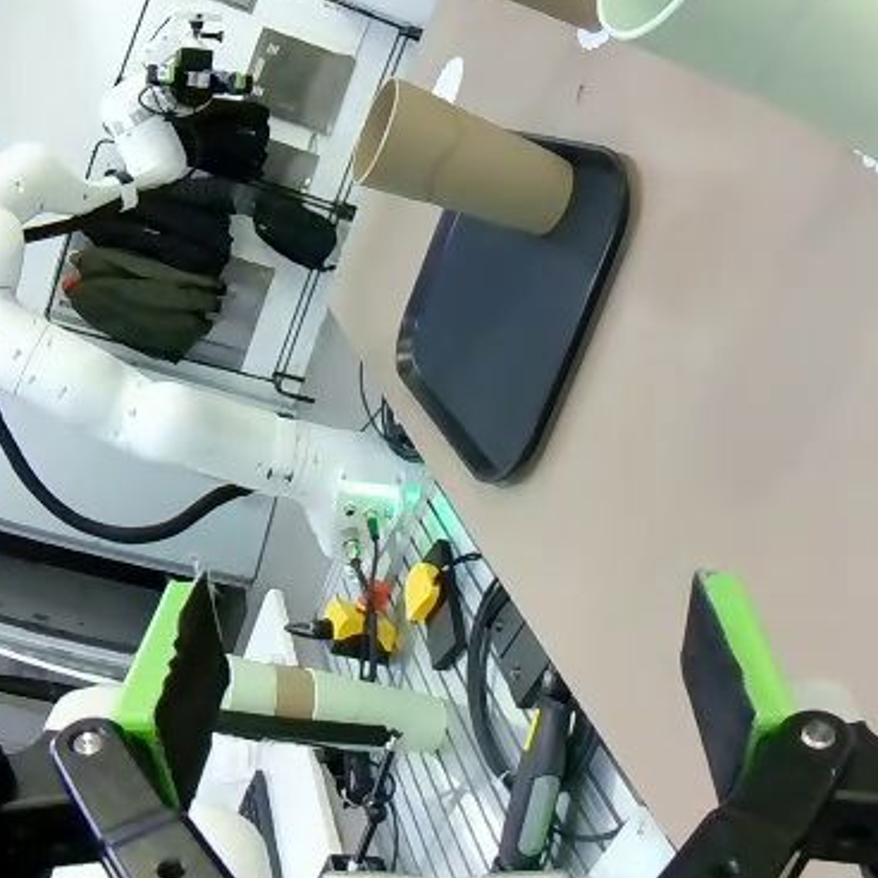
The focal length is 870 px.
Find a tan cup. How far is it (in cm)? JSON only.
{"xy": [423, 149], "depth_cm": 60.3}
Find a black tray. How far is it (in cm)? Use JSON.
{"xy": [504, 304], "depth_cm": 71.8}
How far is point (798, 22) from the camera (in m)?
0.29
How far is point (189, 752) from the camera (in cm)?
11.4
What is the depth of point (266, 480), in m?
1.12
